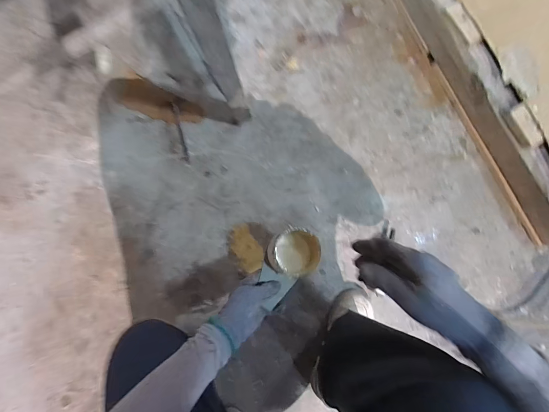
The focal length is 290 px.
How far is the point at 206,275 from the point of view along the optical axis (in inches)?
27.24

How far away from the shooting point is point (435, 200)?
0.678 metres

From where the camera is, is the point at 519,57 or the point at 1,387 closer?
the point at 519,57

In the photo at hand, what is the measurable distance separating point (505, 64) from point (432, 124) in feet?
0.550

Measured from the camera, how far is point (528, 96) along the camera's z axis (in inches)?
22.31

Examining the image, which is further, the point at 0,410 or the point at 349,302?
the point at 0,410

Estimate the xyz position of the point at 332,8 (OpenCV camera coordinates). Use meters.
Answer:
(0.142, -0.485, 0.716)

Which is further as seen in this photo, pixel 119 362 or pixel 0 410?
pixel 0 410

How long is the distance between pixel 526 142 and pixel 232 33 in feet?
2.263

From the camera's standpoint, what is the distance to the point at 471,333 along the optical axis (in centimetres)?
25.8

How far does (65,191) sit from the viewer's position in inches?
28.04

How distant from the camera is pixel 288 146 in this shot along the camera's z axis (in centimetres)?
69.1

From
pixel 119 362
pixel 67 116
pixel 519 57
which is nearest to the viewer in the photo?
pixel 119 362

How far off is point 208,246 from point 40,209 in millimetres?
423

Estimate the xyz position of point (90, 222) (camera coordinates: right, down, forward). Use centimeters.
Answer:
(-44.6, 3.9, 70.5)

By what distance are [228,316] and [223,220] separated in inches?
12.00

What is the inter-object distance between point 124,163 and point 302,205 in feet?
1.444

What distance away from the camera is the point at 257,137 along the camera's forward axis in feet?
2.262

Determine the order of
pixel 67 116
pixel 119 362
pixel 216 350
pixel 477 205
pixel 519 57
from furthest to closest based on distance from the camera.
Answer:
pixel 67 116
pixel 477 205
pixel 519 57
pixel 119 362
pixel 216 350

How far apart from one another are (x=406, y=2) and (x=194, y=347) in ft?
2.780

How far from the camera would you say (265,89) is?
71.9cm

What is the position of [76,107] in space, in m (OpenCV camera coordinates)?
(-0.502, -0.250, 0.739)

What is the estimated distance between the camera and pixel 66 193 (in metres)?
0.712
